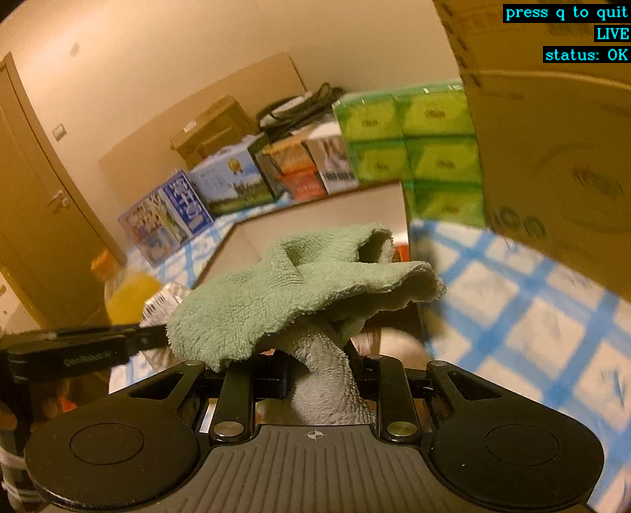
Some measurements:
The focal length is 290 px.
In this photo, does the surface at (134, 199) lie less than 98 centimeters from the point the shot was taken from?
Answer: no
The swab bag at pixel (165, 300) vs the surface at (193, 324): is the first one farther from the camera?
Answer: yes
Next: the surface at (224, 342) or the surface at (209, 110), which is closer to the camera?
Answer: the surface at (224, 342)
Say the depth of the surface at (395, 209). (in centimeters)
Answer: 49.8 centimeters
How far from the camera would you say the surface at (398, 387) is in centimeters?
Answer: 7.6 centimeters
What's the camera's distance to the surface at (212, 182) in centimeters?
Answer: 92.0 centimeters
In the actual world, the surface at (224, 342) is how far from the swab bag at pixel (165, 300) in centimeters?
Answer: 17.4 centimeters
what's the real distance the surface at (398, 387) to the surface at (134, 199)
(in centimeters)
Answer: 185.7 centimeters
